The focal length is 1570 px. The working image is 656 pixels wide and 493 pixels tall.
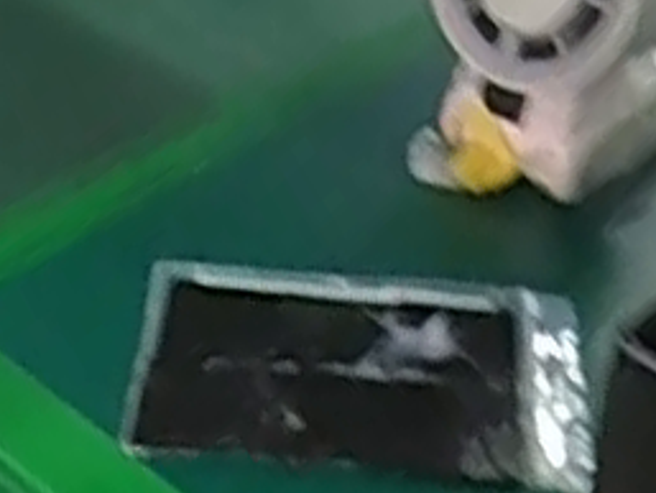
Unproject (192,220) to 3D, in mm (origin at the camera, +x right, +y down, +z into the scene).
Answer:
(-38, -7, 442)

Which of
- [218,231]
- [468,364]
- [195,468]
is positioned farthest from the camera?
[218,231]

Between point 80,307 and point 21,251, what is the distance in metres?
0.02

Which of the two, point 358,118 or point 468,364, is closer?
point 468,364

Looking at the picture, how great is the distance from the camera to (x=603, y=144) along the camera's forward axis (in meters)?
0.46

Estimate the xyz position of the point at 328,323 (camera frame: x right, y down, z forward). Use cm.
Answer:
(0.0, 2.0, 41.2)

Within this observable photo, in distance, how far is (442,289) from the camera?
0.43 meters

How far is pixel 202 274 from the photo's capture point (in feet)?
1.37

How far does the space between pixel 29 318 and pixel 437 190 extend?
0.411 ft

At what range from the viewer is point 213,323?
0.41 metres

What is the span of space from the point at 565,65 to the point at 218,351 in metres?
0.12

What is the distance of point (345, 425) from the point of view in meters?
0.38

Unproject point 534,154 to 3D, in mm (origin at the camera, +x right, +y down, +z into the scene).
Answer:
(58, -26, 453)

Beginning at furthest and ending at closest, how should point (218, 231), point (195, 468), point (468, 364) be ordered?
point (218, 231), point (468, 364), point (195, 468)

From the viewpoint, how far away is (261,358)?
0.40m

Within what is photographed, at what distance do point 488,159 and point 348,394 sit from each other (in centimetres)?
10.0

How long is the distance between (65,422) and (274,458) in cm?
5.0

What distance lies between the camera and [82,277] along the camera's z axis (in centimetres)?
42.7

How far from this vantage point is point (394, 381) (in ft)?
1.30

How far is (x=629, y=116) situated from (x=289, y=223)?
0.10 meters

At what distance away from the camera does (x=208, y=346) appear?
40.0 centimetres

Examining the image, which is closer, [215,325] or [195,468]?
[195,468]

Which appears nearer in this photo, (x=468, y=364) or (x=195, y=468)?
(x=195, y=468)
